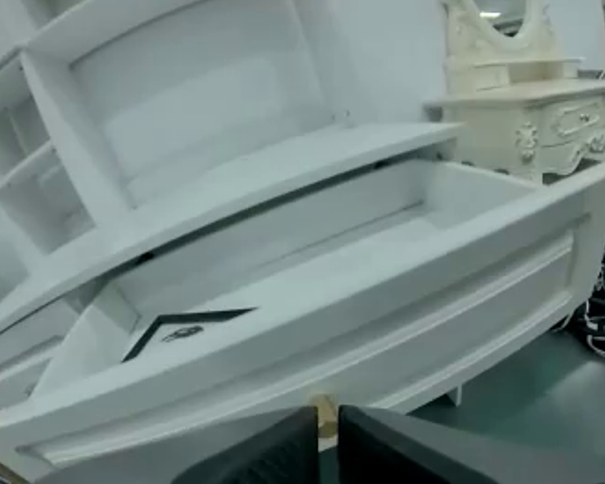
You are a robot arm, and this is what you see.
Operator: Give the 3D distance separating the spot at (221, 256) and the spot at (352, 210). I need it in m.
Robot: 0.230
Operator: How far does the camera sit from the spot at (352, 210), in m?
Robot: 0.465
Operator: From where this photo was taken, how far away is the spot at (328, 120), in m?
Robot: 0.932
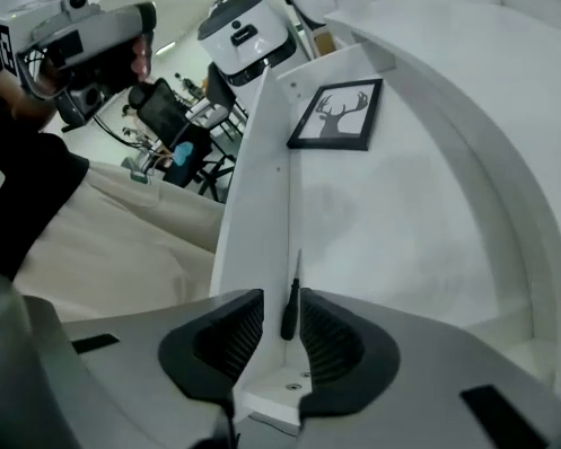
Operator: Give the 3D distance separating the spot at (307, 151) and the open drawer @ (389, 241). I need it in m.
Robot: 0.204
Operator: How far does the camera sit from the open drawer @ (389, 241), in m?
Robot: 0.184
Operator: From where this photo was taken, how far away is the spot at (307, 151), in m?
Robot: 0.290
